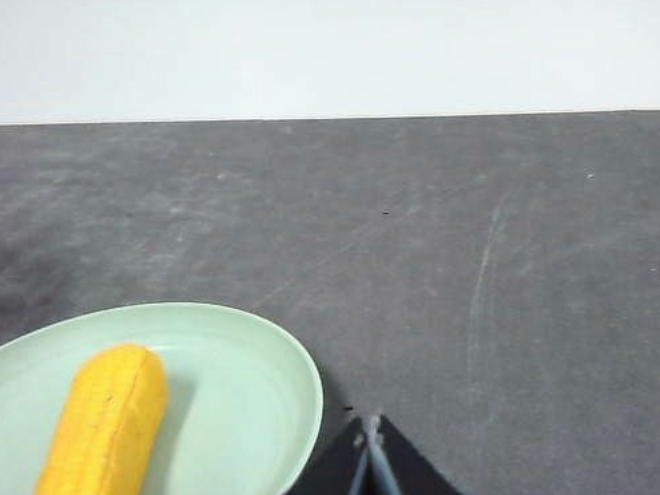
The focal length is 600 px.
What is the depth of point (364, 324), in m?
0.376
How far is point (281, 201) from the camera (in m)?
0.541
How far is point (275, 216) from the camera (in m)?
0.514
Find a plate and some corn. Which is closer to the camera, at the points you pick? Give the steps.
Plate: pixel (242, 420), depth ≈ 30.2 cm
Corn: pixel (87, 490), depth ≈ 22.6 cm
Comparison: 22.6 < 30.2
Closer to the camera: corn
